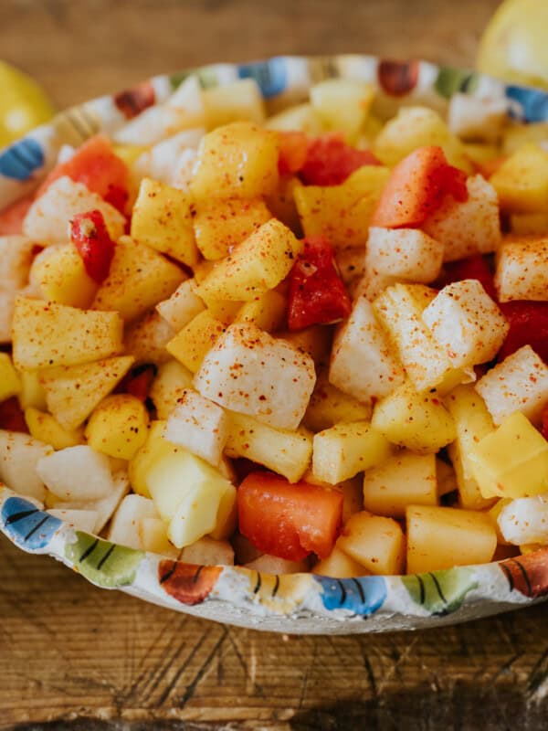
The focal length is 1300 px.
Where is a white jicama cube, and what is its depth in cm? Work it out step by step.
Position in the image: (258, 376)
Edges: (206, 354), (309, 398)
Size in the image = sqrt((309 - 206)^2 + (398 - 354)^2) = 112 px
Physical size: about 2.6 cm
Distance = focal length * physical size / size in the image = 1300 * 2.6 / 112 = 30.2 cm
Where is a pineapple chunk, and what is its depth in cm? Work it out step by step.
Position in the image: (467, 441)
Edges: (466, 386), (469, 509)
Size in the image = sqrt((469 - 466)^2 + (509 - 386)^2) = 123 px
Physical size: about 2.9 cm
Distance = focal length * physical size / size in the image = 1300 * 2.9 / 123 = 30.7 cm
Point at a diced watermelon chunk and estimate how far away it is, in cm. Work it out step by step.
Position in the image: (289, 516)
Edges: (237, 501), (338, 531)
Size in the image = sqrt((338 - 237)^2 + (531 - 501)^2) = 105 px
Physical size: about 2.4 cm
Distance = focal length * physical size / size in the image = 1300 * 2.4 / 105 = 29.7 cm
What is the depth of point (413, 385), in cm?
31.1
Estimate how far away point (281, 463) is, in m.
0.307
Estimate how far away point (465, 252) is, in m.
0.338
